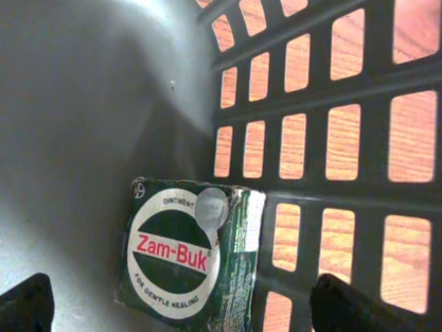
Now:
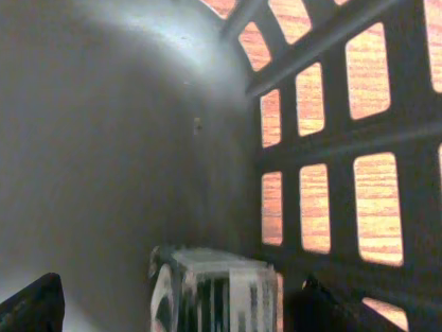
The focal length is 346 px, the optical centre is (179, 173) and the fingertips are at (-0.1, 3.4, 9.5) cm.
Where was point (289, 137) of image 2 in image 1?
[242, 102]
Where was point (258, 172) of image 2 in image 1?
[214, 126]
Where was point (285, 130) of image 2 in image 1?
[239, 97]
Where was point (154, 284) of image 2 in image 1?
[140, 205]
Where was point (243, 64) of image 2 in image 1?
[212, 44]
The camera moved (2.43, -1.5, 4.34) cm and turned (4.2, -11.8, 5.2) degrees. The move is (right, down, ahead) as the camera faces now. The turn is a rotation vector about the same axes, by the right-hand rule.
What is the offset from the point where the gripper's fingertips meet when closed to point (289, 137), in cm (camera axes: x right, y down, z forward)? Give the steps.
Match in image 1: (242, 102)
Lens distortion: small
With the camera's turn undone = (242, 102) rotated by (-4.2, 11.8, -5.2) degrees = (312, 116)
Parallax in x = 312 − 289 = 23 px
Pixels from centre = 312 − 179 = 133 px
Depth = (focal length × move right − pixels from centre × move ahead) / parallax = (346 × 2.43 − 133 × 4.34) / 23 = (840.78 − 577.22) / 23 = 263.56 / 23 = 11.5 cm
Right of the camera = (x − centre x) × depth / focal length = (289 − 179) × 11.5 / 346 = 3.7 cm
Down from the camera = (y − centre y) × depth / focal length = (137 − 173) × 11.5 / 346 = -1.2 cm
From the fingertips = (right, down, depth) − fingertips = (3.7, -1.2, 11.5) − (-0.1, 3.4, 9.5) = (3.8, -4.6, 2.0) cm
Between the fingers? no
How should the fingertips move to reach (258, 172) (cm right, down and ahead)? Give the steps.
Match in image 1: (214, 126)
Lens distortion: small
With the camera's turn undone = (214, 126) rotated by (-4.2, 11.8, -5.2) degrees = (284, 144)
Parallax in y = 144 − 172 = -28 px
Pixels from centre = 144 − 173 = -29 px
Depth = (focal length × move down − pixels from centre × move ahead) / parallax = (346 × (-1.5) − (-29) × 4.34) / (-28) = (-519 − (-125.86)) / (-28) = -393.14 / (-28) = 14.0 cm
Right of the camera = (x − centre x) × depth / focal length = (258 − 179) × 14.0 / 346 = 3.2 cm
Down from the camera = (y − centre y) × depth / focal length = (172 − 173) × 14.0 / 346 = 0.0 cm
From the fingertips = (right, down, depth) − fingertips = (3.2, 0.0, 14.0) − (-0.1, 3.4, 9.5) = (3.3, -3.4, 4.5) cm
Between the fingers? no
